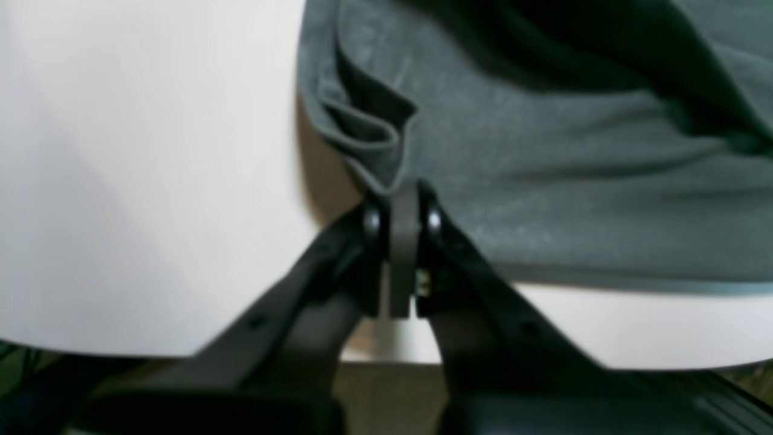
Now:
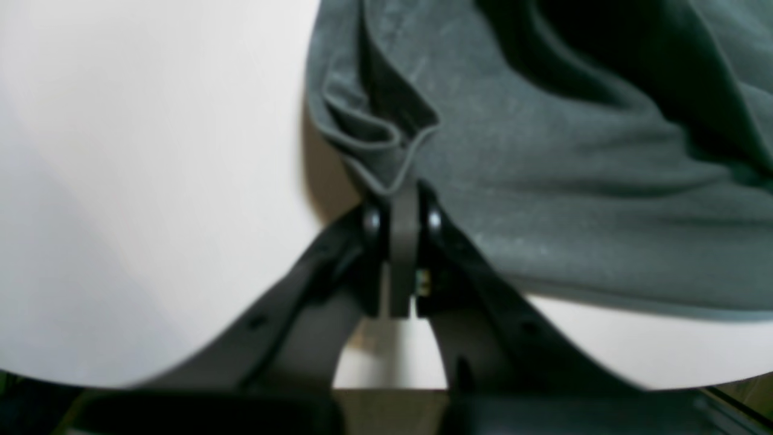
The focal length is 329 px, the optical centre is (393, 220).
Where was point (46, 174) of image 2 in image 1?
[78, 159]
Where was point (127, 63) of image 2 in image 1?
[150, 55]
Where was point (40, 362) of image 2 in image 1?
[72, 336]
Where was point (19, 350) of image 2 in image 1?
[53, 324]
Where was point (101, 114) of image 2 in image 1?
[127, 103]
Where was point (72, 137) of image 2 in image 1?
[101, 124]
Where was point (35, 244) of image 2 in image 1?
[68, 225]
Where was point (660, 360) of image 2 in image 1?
[668, 343]
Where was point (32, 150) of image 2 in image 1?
[64, 137]
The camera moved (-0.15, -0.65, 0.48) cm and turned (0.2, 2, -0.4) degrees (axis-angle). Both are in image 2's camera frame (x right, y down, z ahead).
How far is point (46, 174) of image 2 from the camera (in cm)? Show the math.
Match in image 1: (78, 159)
Lens distortion: small
Without the rotation = (78, 159) rotated by (-0.2, -2, 0.4) degrees = (56, 156)
Disparity in y = 156 - 174 = -18 px
Pixels from centre = 156 - 220 = -64 px
Depth = (focal length × move down - pixels from centre × move ahead) / disparity = (329 × (-0.65) - (-64) × 0.48) / (-18) = (-213.85 - (-30.72)) / (-18) = -183.13 / (-18) = 10.2 cm
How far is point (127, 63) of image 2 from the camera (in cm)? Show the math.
Match in image 1: (150, 55)
Lens distortion: small
Without the rotation = (150, 55) rotated by (-0.2, -2, 0.4) degrees = (133, 50)
Disparity in y = 50 - 63 = -13 px
Pixels from centre = 50 - 220 = -170 px
Depth = (focal length × move down - pixels from centre × move ahead) / disparity = (329 × (-0.65) - (-170) × 0.48) / (-13) = (-213.85 - (-81.6)) / (-13) = -132.25 / (-13) = 10.2 cm
